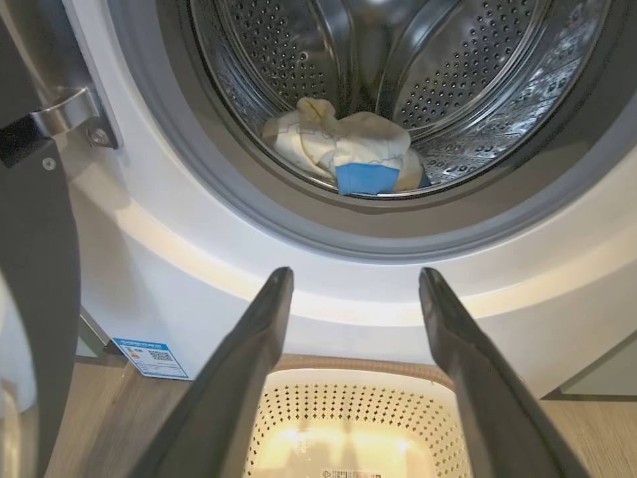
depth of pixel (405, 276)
Somewhere near 0.310 m.
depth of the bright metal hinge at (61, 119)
Somewhere near 0.206 m.
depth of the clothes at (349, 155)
Somewhere near 0.328 m.
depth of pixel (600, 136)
Somewhere near 0.190 m.
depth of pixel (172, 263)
Somewhere near 0.305 m.
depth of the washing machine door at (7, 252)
Somewhere near 0.185 m.
